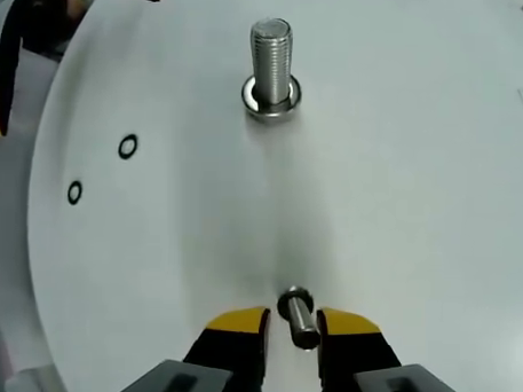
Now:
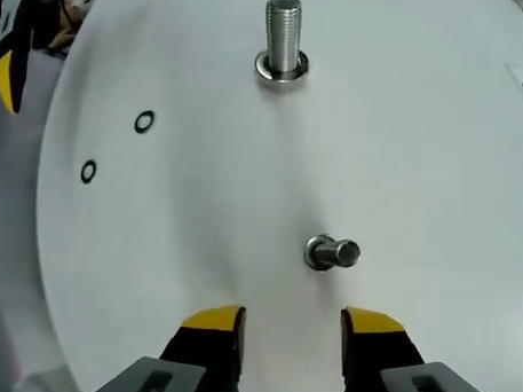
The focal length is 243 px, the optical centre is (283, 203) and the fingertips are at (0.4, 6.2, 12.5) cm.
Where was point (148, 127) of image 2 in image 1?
[131, 153]
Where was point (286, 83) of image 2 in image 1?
[275, 116]
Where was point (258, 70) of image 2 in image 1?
[245, 100]
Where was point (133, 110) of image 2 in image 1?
[118, 132]
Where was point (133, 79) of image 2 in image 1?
[121, 96]
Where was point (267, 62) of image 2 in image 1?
[254, 92]
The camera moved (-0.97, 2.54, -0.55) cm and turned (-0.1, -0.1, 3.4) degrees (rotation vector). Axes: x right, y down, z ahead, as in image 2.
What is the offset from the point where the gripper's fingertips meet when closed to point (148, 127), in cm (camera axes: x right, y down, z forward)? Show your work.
Same point in image 1: (131, 153)
Lens distortion: too large to triangulate
Estimated depth ≈ 14.9 cm
Right of the camera ≈ -9.7 cm
Down from the camera ≈ -5.4 cm
Offset = (right, down, depth) − fingertips = (-9.7, -5.4, 14.9) − (0.4, 6.2, 12.5) = (-10.1, -11.6, 2.4) cm
If I closed now, would that point be between the fingertips? no
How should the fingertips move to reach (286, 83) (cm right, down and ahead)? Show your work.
Same point in image 1: (275, 116)
Lens distortion: too large to triangulate
Estimated depth ≈ 14.0 cm
Right of the camera ≈ 0.2 cm
Down from the camera ≈ -7.6 cm
Offset = (right, down, depth) − fingertips = (0.2, -7.6, 14.0) − (0.4, 6.2, 12.5) = (-0.2, -13.8, 1.5) cm
If I closed now, would that point be between the fingertips? no
